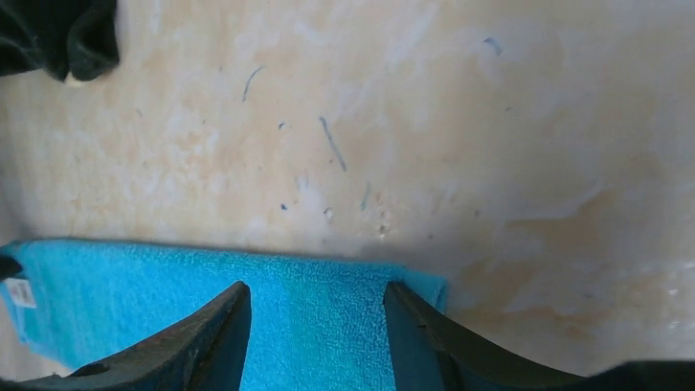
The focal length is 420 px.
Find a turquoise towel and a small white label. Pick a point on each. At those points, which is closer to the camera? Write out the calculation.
Turquoise towel: pixel (115, 289), depth ≈ 29.0 cm
Small white label: pixel (19, 287), depth ≈ 42.6 cm
Comparison: 29.0 < 42.6
Answer: turquoise towel
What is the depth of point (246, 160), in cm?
19.6
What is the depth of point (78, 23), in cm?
23.8
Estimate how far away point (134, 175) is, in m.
0.267
